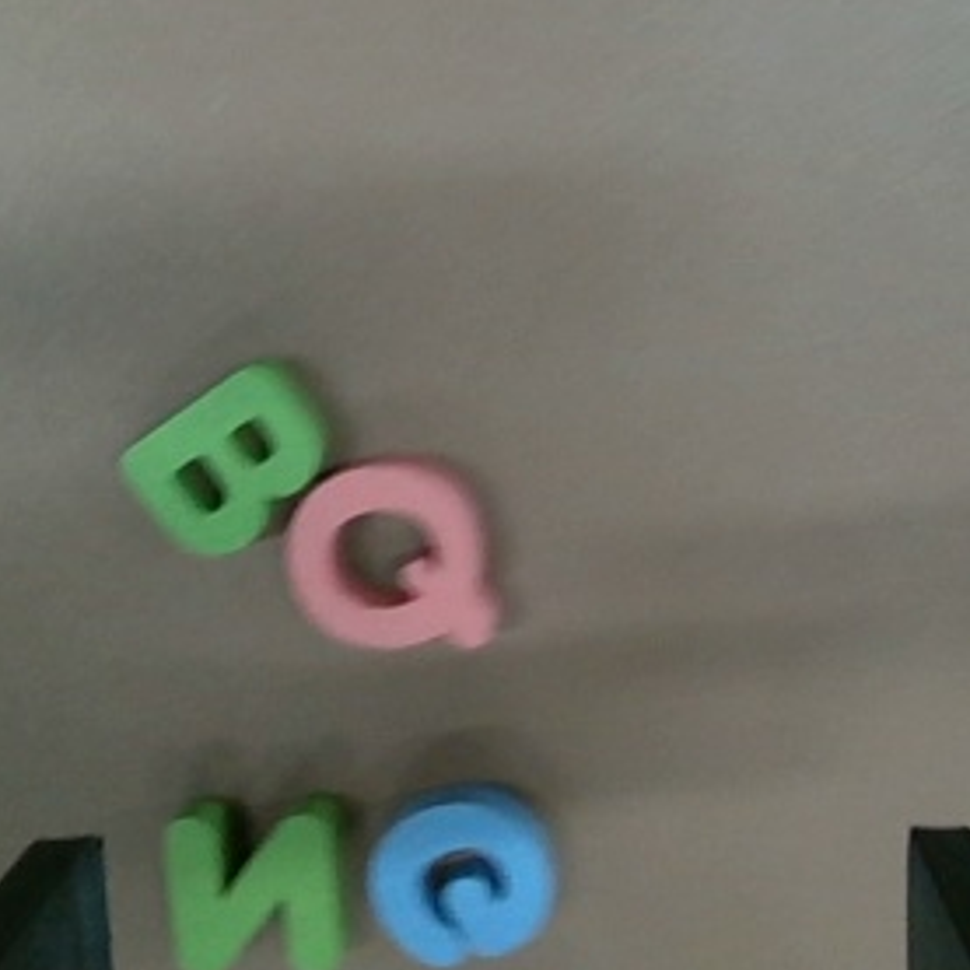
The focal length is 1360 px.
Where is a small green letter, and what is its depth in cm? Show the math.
Position in the image: (225, 901)
Opposite edges: (170, 891), (341, 885)
Apparent size = √((341 - 170)² + (891 - 885)²) = 171 px
True size ≈ 3.1 cm
Depth = focal length · true size / apparent size = 1360 · 3.1 / 171 = 24.7 cm
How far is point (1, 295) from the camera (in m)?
0.228
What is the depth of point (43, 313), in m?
0.228
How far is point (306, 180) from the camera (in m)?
0.224
